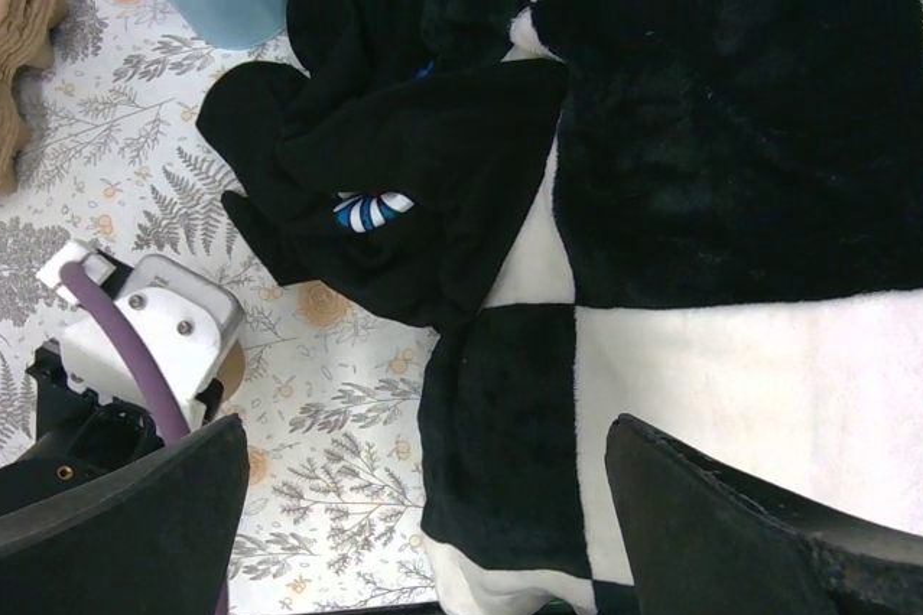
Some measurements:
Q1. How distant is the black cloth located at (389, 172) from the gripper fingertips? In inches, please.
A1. About 9.3 inches from the black cloth located at (389, 172).

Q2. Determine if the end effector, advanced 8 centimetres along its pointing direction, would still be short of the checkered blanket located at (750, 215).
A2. yes

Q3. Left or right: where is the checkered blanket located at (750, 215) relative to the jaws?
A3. right

